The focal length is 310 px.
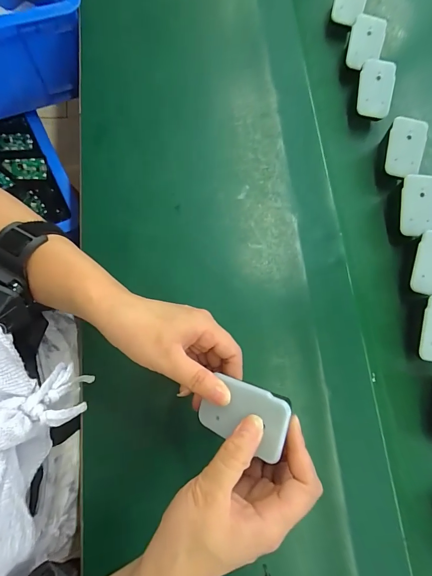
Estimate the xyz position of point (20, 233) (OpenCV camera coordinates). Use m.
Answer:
(-0.159, -0.044, 0.256)

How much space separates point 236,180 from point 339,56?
0.775ft

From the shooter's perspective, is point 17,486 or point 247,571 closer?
point 17,486

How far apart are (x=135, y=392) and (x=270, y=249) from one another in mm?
208

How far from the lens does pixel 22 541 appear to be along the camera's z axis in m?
0.203

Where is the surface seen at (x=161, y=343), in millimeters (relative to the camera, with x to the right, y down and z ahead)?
(-40, 40, 228)

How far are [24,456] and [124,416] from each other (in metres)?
0.097

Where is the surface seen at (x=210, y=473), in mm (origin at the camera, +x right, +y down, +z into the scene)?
(-3, 119, 201)

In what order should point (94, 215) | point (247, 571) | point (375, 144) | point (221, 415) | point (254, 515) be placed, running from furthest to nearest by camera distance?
point (375, 144) → point (94, 215) → point (247, 571) → point (221, 415) → point (254, 515)

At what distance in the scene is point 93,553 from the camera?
0.803 ft

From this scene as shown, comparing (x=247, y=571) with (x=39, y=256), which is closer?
(x=39, y=256)

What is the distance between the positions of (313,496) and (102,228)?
32.4cm

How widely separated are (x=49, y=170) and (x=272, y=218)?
373mm

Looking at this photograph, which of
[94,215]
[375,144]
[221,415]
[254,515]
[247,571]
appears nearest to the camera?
[254,515]

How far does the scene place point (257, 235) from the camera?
1.186ft

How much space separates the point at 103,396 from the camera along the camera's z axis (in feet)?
0.975

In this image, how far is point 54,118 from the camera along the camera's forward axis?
1162mm

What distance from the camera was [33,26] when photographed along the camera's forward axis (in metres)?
0.408

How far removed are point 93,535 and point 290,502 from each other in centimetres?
17.0

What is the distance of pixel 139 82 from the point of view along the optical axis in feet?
3.536

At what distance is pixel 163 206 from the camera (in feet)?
1.206

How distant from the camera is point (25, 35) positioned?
1.374 feet
